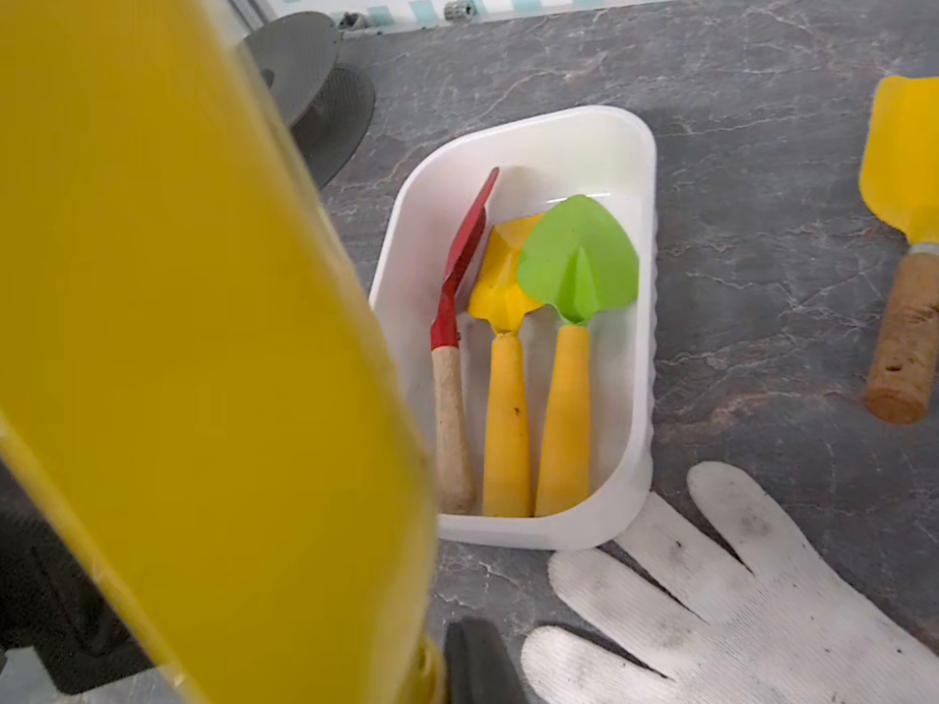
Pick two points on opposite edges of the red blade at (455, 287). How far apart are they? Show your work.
True size ≈ 10.1 cm
Opposite edges: (442, 346), (480, 187)
Size in the image = √((480 − 442)² + (346 − 187)²) = 163 px
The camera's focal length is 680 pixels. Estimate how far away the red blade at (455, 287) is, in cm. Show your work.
Distance from the camera = focal length × true size ÷ size in the image = 680 × 10.1 ÷ 163 = 42.1 cm
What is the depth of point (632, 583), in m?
0.32
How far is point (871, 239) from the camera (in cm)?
36.0
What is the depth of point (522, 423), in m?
0.37
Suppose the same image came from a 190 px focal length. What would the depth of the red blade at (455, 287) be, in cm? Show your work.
Distance from the camera = focal length × true size ÷ size in the image = 190 × 10.1 ÷ 163 = 11.8 cm
